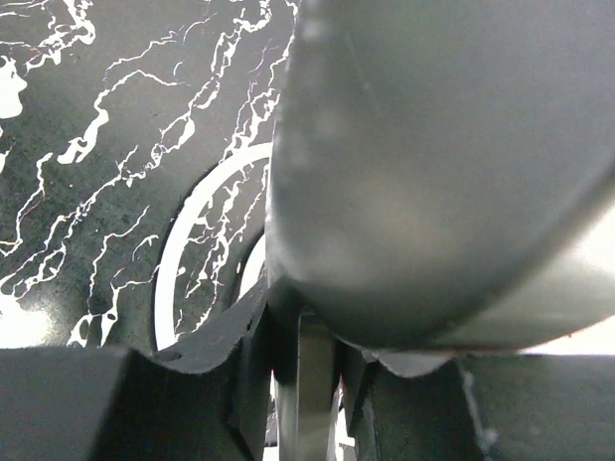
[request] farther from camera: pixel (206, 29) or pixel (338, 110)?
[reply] pixel (206, 29)
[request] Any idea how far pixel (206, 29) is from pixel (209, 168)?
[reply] 5.1in
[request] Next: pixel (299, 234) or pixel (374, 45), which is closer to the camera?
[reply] pixel (374, 45)
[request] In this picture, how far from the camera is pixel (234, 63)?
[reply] 15.1in
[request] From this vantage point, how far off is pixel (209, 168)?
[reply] 14.1in
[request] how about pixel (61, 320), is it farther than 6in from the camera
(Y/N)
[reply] Y
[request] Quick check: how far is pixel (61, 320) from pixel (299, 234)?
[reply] 10.2in
